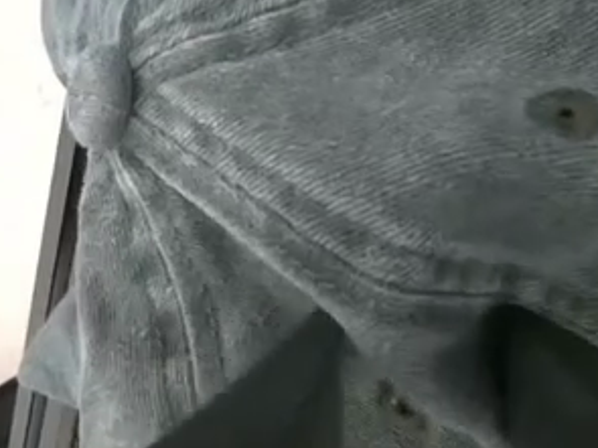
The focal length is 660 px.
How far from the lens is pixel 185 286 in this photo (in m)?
0.108

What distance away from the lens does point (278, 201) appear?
0.091m

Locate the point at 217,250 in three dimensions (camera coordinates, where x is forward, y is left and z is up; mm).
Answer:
(105, 13, -4)

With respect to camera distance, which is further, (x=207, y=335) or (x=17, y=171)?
(x=17, y=171)

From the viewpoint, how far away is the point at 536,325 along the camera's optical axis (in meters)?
0.092

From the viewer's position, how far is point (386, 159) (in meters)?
0.086

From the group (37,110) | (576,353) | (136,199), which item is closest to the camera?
(576,353)

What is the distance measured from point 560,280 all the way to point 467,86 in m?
0.031

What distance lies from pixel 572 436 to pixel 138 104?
0.074 metres

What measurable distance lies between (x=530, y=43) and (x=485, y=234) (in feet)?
0.082

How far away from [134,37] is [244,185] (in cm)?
2.8

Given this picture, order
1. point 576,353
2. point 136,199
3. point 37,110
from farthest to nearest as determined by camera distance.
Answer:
point 37,110 > point 136,199 > point 576,353

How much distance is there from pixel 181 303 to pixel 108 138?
0.094 ft

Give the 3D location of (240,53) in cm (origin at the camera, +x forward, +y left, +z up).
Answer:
(9.1, 0.8, 2.4)

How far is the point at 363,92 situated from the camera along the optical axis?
0.087m

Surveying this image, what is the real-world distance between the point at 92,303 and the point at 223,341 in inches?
1.00

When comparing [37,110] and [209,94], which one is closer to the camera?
[209,94]

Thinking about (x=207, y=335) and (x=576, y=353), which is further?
(x=207, y=335)

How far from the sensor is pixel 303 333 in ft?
0.307

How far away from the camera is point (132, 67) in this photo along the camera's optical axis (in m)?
0.098

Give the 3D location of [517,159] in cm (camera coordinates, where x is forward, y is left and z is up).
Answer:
(8.3, -2.8, 0.8)

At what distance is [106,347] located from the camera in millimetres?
118

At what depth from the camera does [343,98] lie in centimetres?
8.8
